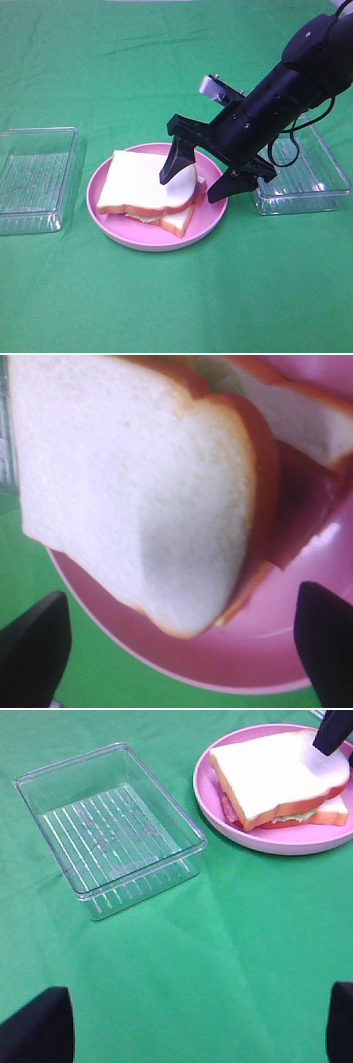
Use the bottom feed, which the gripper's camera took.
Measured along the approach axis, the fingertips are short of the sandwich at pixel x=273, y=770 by 40.1 cm.
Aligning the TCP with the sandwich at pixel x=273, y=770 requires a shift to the right.
